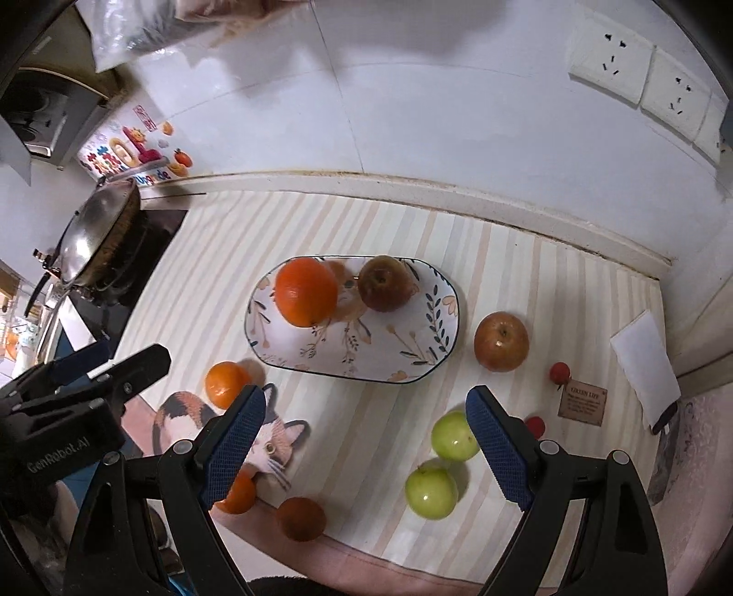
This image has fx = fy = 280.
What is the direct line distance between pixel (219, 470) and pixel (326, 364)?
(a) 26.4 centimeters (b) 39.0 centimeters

a

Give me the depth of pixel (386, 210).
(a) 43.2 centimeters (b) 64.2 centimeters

a

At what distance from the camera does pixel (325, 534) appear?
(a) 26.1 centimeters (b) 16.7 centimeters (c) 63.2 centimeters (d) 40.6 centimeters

a

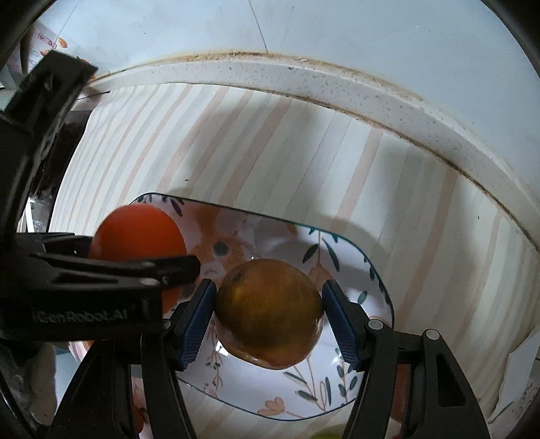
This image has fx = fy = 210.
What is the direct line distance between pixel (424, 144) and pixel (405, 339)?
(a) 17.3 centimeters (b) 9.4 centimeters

a

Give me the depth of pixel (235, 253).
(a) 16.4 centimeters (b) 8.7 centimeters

a

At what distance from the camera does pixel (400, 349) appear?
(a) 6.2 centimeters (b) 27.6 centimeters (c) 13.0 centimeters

a

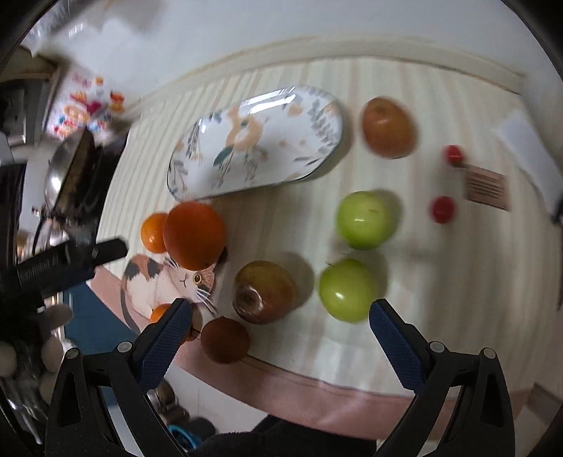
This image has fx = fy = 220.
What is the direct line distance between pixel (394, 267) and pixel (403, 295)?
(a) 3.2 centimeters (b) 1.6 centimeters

a

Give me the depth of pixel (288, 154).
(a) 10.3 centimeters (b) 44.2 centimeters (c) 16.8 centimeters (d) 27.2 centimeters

d

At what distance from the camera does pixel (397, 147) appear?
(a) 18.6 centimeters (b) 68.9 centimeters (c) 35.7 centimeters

a

